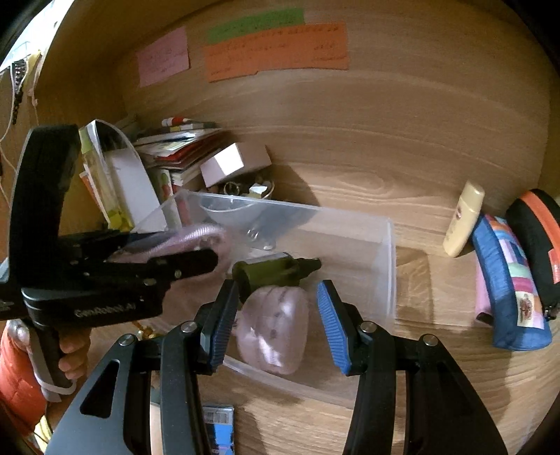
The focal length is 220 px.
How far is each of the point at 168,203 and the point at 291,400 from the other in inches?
9.86

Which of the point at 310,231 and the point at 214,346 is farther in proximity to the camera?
the point at 310,231

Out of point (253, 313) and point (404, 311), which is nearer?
point (253, 313)

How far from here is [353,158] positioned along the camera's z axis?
26.1cm

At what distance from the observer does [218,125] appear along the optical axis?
1.002ft

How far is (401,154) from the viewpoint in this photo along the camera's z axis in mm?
228

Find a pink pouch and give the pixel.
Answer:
(273, 333)

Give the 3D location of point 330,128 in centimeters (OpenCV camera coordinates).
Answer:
(7.0, -13.3, 24.8)

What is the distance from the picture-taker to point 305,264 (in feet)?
0.691

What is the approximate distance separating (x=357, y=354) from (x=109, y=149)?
40.2 centimetres

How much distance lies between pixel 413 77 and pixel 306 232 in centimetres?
22.9

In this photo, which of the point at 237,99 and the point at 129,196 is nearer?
the point at 237,99

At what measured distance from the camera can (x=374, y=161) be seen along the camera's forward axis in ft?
0.822

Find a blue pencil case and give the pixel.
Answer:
(508, 287)

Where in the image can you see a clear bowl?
(224,210)

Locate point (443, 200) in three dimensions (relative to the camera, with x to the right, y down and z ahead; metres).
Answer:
(0.232, -0.044, 0.232)

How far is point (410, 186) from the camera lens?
0.807 ft

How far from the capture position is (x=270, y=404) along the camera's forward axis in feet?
0.437

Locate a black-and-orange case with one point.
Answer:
(536, 242)

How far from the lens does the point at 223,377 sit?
0.503 feet

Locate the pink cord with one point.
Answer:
[196,233]

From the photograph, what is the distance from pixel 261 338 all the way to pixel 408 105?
27.7cm

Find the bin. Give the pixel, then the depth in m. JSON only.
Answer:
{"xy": [385, 266], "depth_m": 0.152}
